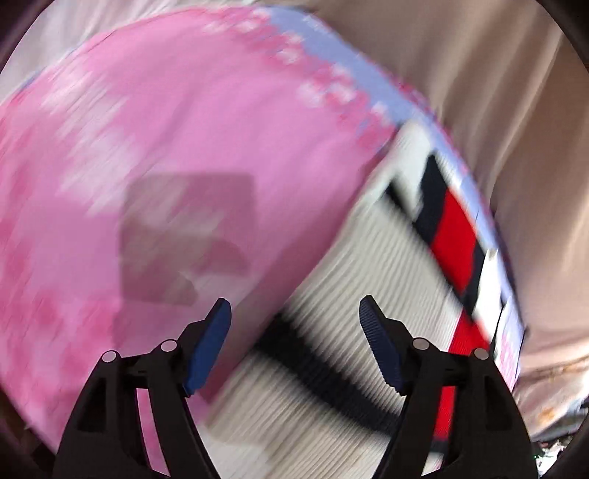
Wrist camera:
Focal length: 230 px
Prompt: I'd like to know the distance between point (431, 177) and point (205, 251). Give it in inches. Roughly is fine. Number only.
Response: 11

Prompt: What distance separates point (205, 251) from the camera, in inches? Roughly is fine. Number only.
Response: 5

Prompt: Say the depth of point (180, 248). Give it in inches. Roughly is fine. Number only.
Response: 5

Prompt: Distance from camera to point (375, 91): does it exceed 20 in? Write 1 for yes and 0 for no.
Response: 0

